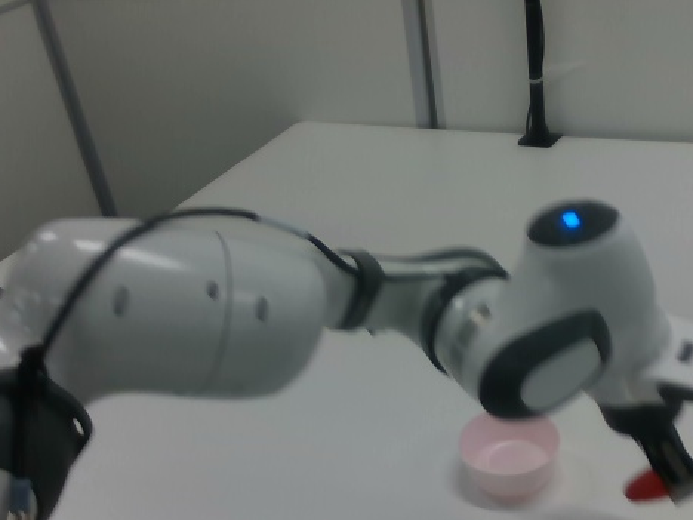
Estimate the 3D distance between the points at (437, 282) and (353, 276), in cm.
7.8
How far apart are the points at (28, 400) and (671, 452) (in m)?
0.546
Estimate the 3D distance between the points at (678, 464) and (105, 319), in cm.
51.6
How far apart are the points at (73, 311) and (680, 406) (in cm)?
52.1
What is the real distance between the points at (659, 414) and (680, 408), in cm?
2.7
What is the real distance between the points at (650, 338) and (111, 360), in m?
0.417
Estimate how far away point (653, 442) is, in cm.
79.8
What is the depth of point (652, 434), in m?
0.787
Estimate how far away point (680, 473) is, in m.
0.787
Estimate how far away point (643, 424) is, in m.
0.778
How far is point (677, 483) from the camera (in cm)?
78.7
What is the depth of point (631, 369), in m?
0.724
